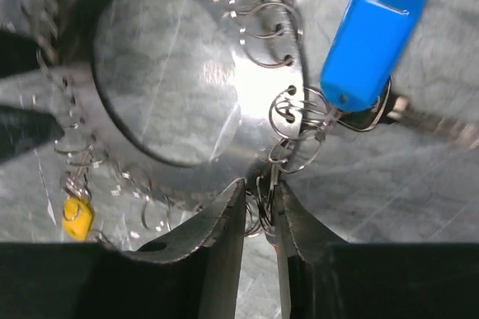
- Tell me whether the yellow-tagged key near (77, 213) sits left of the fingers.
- Yes.
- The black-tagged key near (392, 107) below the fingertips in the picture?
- No.
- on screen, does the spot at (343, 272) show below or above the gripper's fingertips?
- Below.
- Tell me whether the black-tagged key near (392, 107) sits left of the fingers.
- No.
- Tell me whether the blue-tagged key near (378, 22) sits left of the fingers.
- No.
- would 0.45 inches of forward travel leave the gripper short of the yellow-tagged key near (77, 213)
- Yes.
